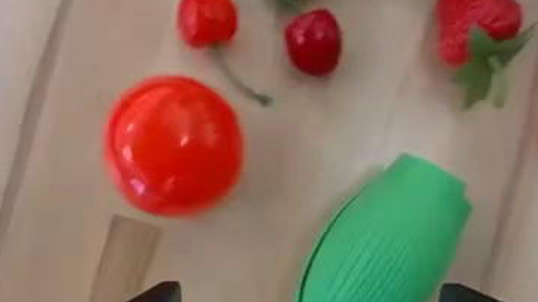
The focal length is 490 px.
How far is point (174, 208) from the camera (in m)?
0.182
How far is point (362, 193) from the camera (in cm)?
19.0
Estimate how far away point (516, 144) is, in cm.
21.0
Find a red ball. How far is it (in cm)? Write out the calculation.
Pixel: (174, 145)
Edge pixels: (174, 76), (174, 216)
Span in the image = 216 − 76 = 140 px
True span ≈ 5.1 cm
Depth = focal length × true span ÷ span in the image = 490 × 5.1 ÷ 140 = 17.9 cm
